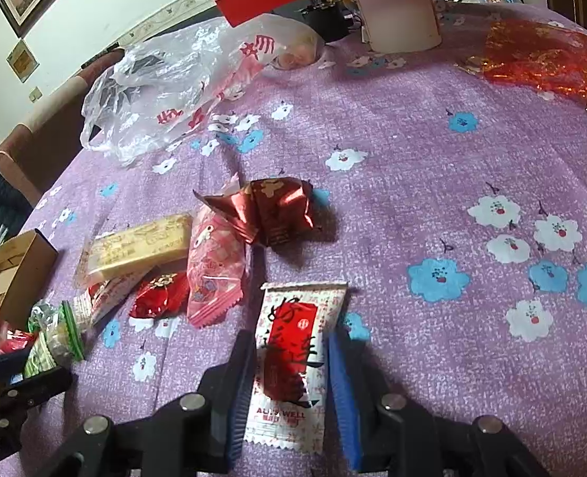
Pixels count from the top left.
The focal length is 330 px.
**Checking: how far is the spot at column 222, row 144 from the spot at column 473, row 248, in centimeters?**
21.0 centimeters

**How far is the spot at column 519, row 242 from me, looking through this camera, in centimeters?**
12.4 centimeters

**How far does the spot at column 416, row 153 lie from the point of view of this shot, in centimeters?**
18.7 centimeters

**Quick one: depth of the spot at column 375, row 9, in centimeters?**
27.0 centimeters

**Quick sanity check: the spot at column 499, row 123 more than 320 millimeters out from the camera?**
no

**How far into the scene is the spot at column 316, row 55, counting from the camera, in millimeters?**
354 millimeters

